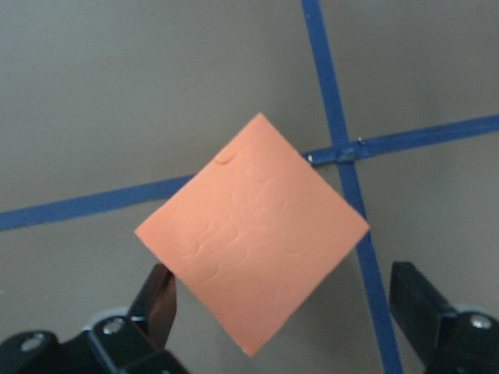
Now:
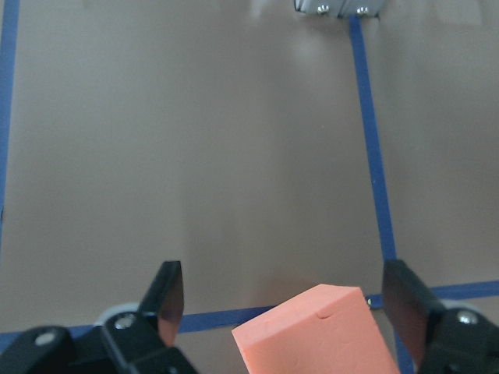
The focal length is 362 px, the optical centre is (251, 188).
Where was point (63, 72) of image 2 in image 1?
out of view
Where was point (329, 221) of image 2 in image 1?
[260, 84]
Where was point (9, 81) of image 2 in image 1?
out of view
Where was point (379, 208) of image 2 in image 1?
[319, 64]
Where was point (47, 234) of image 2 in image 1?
out of view
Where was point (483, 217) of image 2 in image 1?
[445, 64]
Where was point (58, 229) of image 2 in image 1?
out of view
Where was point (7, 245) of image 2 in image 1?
out of view
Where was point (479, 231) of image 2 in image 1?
[440, 79]
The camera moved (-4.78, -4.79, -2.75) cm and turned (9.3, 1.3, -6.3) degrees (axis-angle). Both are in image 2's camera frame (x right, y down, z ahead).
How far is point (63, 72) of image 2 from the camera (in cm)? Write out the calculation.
In image 1: out of view, so can't triangulate
Depth ≈ 25.1 cm
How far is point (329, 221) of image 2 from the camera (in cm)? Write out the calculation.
In image 1: (260, 84)
Lens distortion: small
With the camera's turn undone = (260, 84) rotated by (-9.3, -1.3, 6.3) degrees = (259, 146)
Shift in y = 146 - 221 = -75 px
Pixels from centre = 146 - 188 = -42 px
Depth = (focal length × move down - pixels from centre × move ahead) / shift = (362 × (-4.79) - (-42) × (-2.75)) / (-75) = (-1733.98 - 115.5) / (-75) = -1849.48 / (-75) = 24.7 cm
